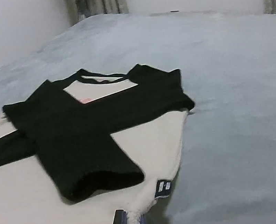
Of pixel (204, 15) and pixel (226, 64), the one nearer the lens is pixel (226, 64).
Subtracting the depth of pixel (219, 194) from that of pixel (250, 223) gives -1.6in.
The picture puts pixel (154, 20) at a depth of 51.2in.
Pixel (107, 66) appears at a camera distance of 27.4in.
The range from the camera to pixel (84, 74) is 24.9in.
